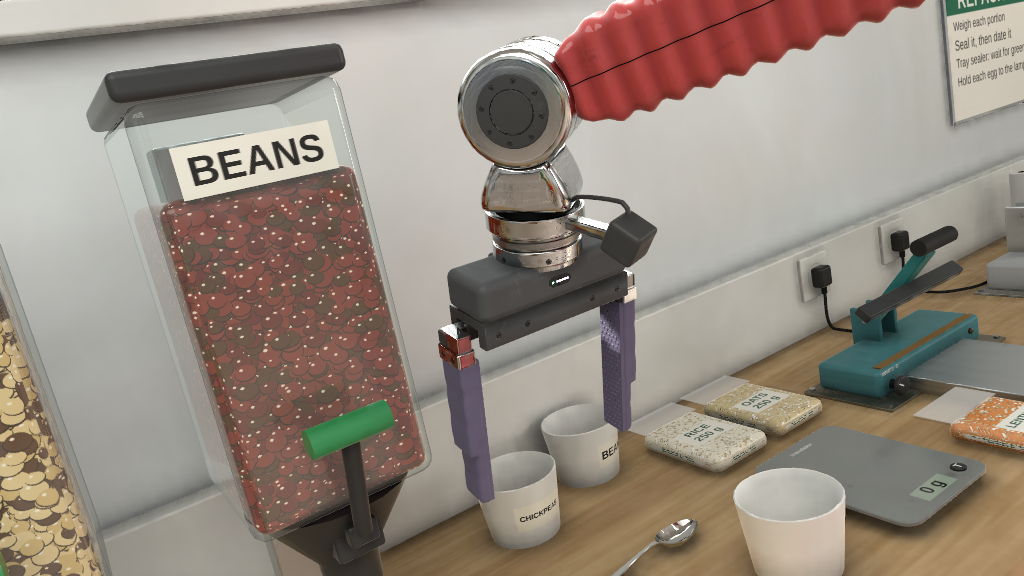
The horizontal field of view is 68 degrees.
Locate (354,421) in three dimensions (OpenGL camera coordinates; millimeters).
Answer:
(-110, -93, -526)

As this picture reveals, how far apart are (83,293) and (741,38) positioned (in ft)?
2.462

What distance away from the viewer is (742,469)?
1.037 metres

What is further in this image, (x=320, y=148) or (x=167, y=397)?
(x=167, y=397)

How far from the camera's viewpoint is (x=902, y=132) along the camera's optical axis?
1.673 meters

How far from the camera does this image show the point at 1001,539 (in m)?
0.786

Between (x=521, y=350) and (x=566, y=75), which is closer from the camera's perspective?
(x=566, y=75)

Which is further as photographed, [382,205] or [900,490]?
[382,205]

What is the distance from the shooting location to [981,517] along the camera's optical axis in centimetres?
82.8

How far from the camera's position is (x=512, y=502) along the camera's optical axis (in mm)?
936

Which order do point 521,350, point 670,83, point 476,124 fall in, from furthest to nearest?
point 521,350
point 476,124
point 670,83

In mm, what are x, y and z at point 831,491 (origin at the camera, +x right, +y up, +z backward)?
(342, -218, -810)

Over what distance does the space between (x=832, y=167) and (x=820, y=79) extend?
178 millimetres

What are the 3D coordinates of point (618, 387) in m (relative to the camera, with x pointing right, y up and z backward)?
(0.087, -0.082, -0.620)

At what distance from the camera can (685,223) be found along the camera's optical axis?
4.376 feet

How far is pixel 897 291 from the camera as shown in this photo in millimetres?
1183

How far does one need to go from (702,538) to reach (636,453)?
0.258 meters

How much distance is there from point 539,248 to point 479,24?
683mm

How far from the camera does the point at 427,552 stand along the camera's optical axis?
998 mm

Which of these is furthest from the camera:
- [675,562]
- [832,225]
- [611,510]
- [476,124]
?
[832,225]

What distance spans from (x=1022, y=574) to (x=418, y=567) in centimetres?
66.7

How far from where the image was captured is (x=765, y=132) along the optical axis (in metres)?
1.431

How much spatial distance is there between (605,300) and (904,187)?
1.410m
